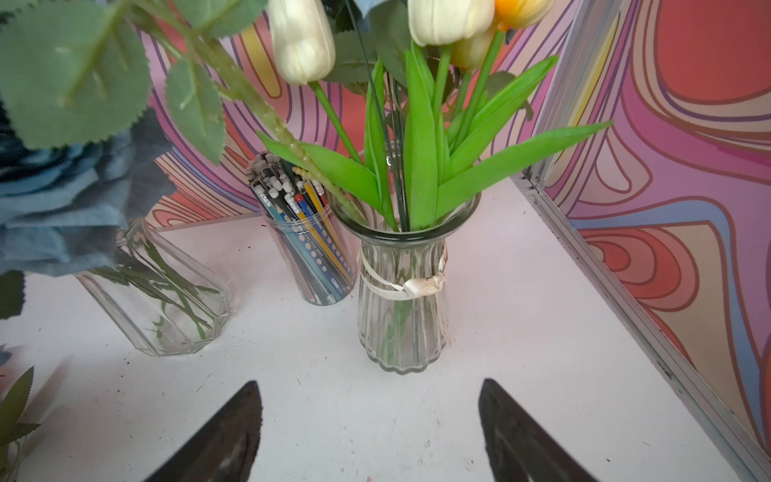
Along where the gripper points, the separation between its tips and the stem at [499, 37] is 0.092 m.
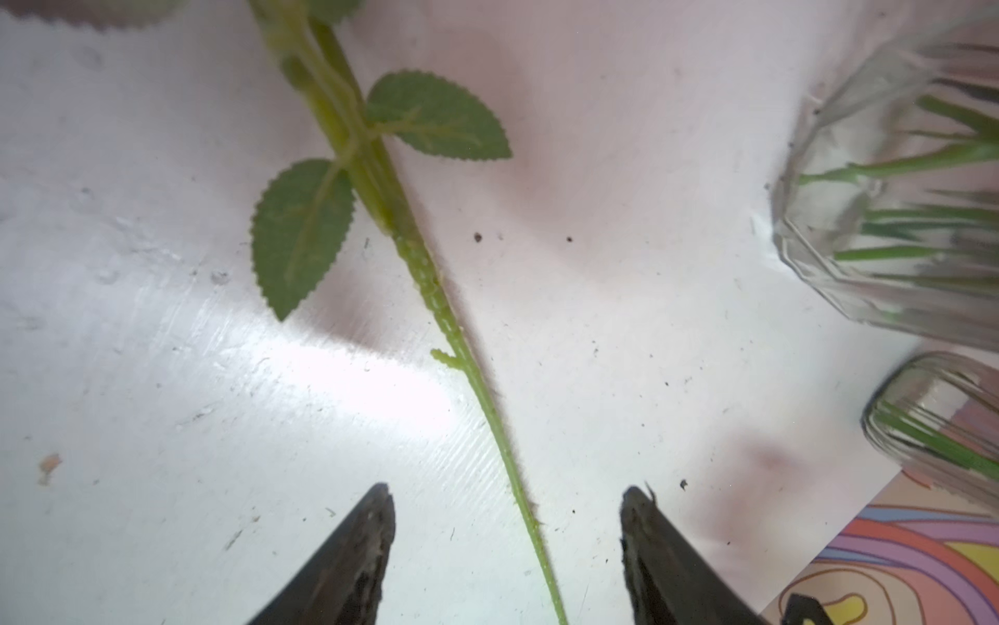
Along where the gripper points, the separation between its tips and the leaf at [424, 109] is 0.042 m.
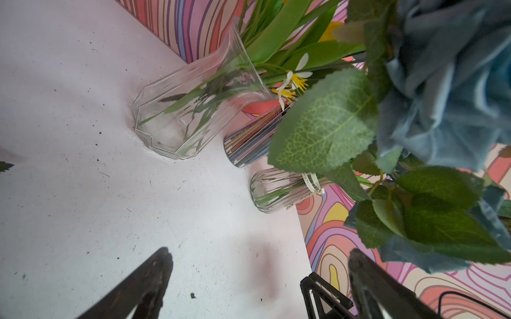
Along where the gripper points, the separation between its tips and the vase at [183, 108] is 0.166 m.
